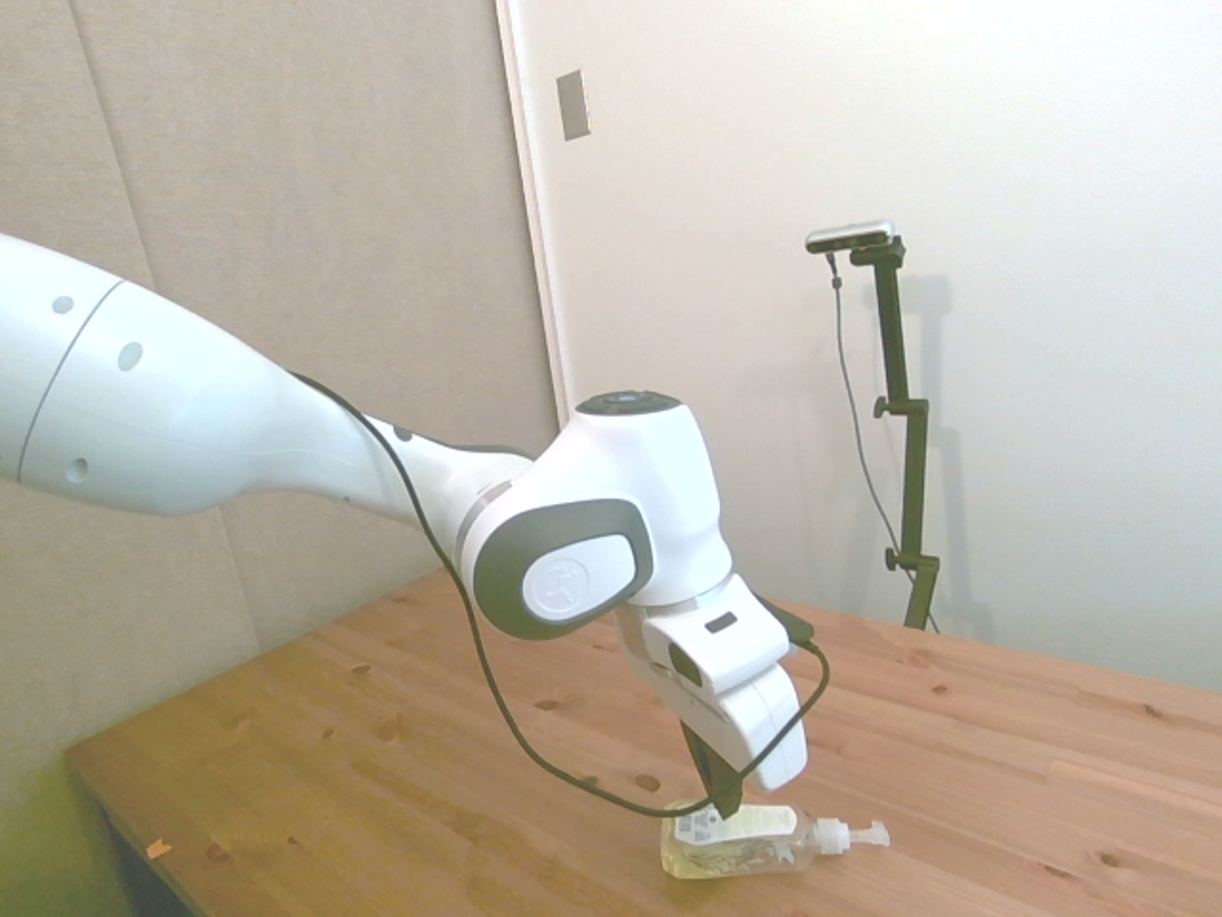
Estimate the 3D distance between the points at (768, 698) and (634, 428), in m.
0.18
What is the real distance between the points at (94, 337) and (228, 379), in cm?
5.5
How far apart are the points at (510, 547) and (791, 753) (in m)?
0.22
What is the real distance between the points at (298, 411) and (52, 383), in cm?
12.2
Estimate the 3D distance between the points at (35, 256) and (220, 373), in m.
0.09
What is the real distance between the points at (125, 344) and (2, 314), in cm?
4.5
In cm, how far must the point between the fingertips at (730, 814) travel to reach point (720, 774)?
6.0
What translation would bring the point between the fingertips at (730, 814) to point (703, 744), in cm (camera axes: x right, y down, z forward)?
-2.5, -6.9, -3.5
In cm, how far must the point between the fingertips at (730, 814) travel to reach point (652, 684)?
12.0
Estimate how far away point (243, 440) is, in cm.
37.9
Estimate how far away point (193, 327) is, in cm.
36.3
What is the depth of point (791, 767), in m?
0.47
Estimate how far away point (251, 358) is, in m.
0.38
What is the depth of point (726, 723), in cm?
49.1
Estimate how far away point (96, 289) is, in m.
0.35
